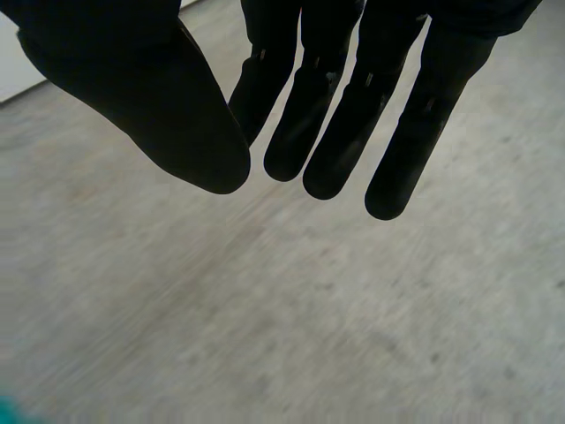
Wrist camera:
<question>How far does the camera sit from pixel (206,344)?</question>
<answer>51.2 centimetres</answer>
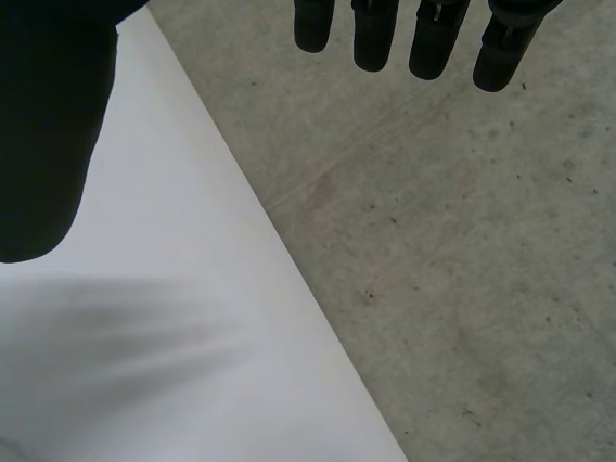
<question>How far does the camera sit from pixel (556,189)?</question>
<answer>58.2 centimetres</answer>
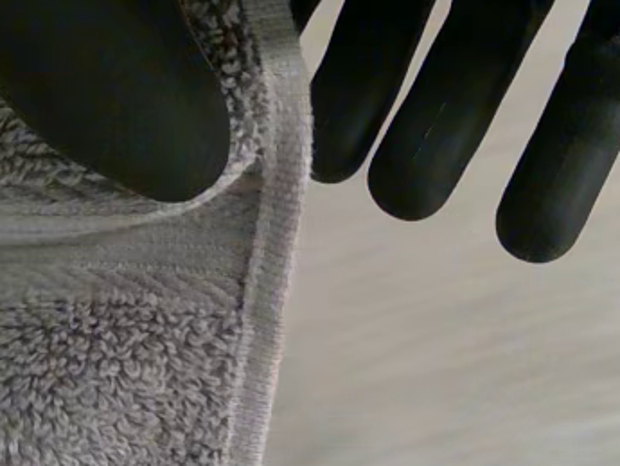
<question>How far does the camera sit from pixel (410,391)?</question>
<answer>55.0 centimetres</answer>
